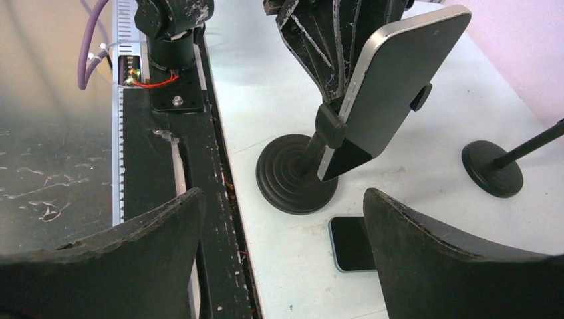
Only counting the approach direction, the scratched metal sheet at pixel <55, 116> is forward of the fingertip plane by 18.6 centimeters.
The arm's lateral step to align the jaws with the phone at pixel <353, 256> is 8.7 centimeters to the right.
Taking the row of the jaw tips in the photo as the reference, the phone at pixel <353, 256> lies below it.
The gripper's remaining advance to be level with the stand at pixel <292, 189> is 12.9 centimeters.
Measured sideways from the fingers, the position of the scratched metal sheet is 28.5 centimeters to the left.
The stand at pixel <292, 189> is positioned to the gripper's right.
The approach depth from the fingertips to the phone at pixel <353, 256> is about 5.3 centimeters.
